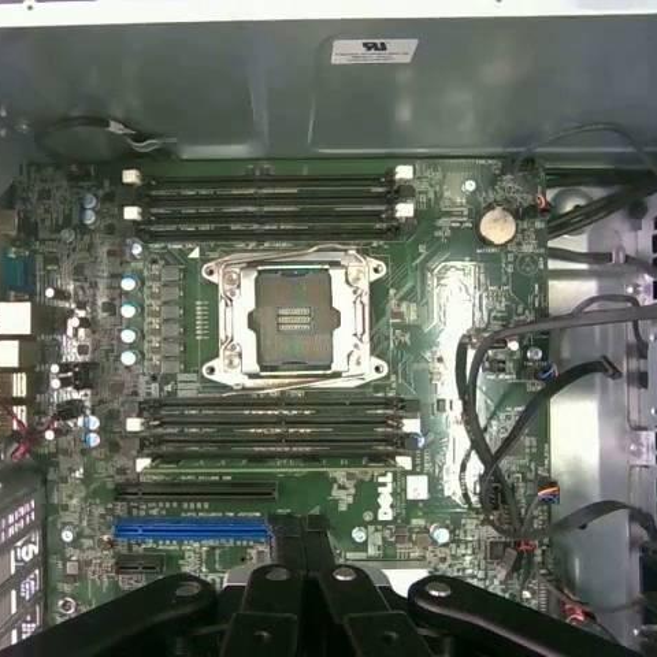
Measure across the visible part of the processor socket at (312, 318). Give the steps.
Real size ≈ 8.3 cm
Edge pixels: (220, 320), (369, 318)
Size in the image = √((369 - 220)² + (320 - 318)²) = 149 px
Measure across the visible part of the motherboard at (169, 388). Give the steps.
Real size ≈ 24.8 cm
Edge pixels: (2, 394), (453, 378)
Size in the image = √((453 - 2)² + (394 - 378)²) = 451 px
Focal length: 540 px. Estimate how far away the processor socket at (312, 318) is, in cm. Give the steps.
Distance from the camera = focal length · real size / size in the image = 540 · 8.3 / 149 = 30.1 cm
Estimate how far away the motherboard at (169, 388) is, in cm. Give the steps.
Distance from the camera = focal length · real size / size in the image = 540 · 24.8 / 451 = 29.7 cm
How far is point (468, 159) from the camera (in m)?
0.304
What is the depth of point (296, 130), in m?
0.271
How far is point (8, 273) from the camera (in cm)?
29.7
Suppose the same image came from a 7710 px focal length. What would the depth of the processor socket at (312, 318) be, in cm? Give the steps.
Distance from the camera = focal length · real size / size in the image = 7710 · 8.3 / 149 = 429.5 cm
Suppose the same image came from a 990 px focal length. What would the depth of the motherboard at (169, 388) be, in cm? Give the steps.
Distance from the camera = focal length · real size / size in the image = 990 · 24.8 / 451 = 54.4 cm
